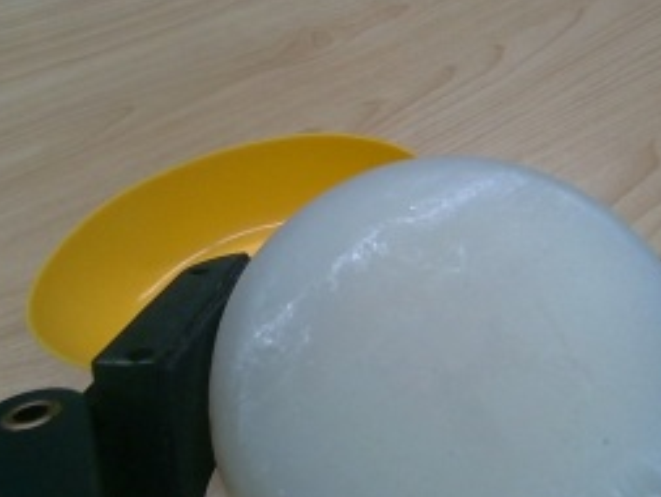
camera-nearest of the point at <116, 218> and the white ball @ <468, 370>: the white ball @ <468, 370>
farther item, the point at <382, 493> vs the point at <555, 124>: the point at <555, 124>
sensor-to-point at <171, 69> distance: 30.1 cm
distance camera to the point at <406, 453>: 6.2 cm
